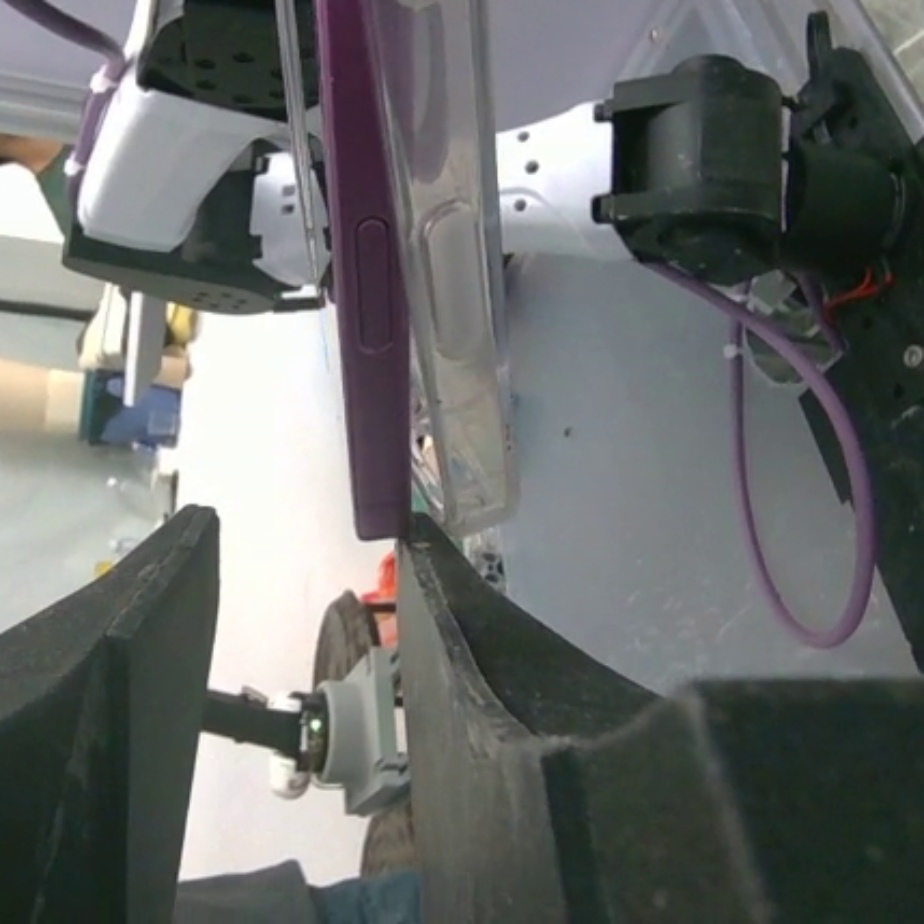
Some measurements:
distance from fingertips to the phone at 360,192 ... 2.5 in
